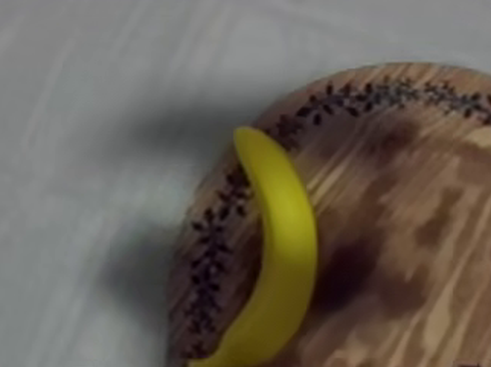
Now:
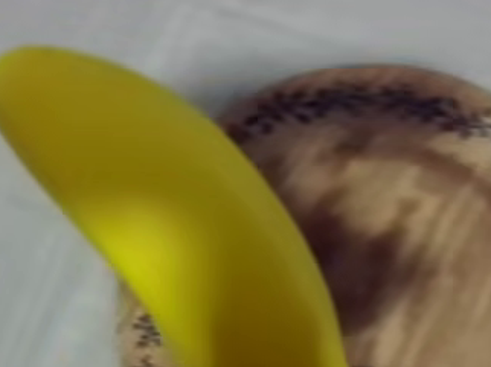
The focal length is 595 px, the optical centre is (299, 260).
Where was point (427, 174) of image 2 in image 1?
[469, 165]
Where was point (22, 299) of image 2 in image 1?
[62, 289]
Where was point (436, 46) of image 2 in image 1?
[473, 47]
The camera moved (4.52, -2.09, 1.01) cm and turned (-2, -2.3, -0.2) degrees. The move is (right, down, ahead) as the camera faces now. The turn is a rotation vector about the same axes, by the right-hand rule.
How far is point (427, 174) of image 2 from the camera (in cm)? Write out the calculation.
In image 1: (469, 165)
Lens distortion: too large to triangulate
Depth ≈ 34.3 cm
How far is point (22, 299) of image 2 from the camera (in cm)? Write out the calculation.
In image 1: (62, 289)
Lens distortion: too large to triangulate
Depth ≈ 37.4 cm
